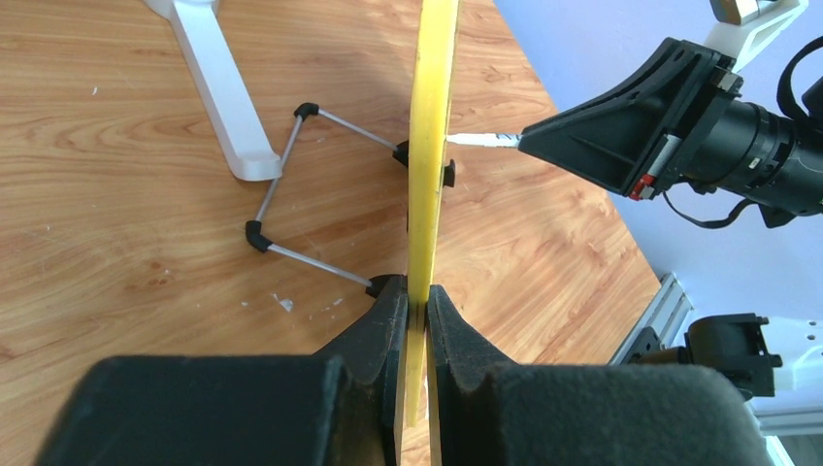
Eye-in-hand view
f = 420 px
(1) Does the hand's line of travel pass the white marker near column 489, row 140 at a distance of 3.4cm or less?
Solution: no
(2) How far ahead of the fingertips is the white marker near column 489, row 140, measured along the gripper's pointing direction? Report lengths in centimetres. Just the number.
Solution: 17.2
